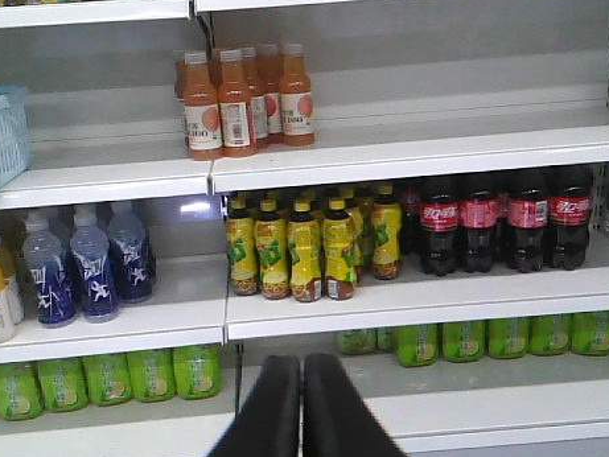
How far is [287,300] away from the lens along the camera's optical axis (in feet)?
4.349

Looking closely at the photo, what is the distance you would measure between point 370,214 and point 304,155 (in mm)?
212

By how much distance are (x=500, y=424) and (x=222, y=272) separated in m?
0.666

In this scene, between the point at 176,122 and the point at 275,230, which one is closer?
the point at 275,230

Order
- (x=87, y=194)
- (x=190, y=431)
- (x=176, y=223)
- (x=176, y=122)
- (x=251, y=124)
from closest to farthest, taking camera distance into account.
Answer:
1. (x=87, y=194)
2. (x=251, y=124)
3. (x=190, y=431)
4. (x=176, y=122)
5. (x=176, y=223)

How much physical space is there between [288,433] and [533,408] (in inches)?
54.78

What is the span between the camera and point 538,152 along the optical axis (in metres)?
1.166

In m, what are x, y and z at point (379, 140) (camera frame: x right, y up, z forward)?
(0.150, 0.175, 1.316)

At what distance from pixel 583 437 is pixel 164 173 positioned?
967 mm

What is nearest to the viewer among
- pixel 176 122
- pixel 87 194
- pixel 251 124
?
pixel 87 194

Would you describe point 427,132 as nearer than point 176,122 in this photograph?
Yes

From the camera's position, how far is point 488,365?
4.947ft

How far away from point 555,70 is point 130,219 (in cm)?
97.8

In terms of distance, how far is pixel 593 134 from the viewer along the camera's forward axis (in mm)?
1245

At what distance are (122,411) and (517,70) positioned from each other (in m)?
1.147

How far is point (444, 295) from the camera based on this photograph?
51.33 inches

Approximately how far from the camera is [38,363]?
1375 mm

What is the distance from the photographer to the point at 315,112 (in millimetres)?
1467

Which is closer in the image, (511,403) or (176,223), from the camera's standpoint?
(511,403)

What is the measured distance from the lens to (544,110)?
148.2cm

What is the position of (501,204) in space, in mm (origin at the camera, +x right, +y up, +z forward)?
(409, 50, 1371)

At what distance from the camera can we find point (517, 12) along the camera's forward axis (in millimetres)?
1423

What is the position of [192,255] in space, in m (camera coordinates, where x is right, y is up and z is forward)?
(-0.272, -0.067, 1.572)
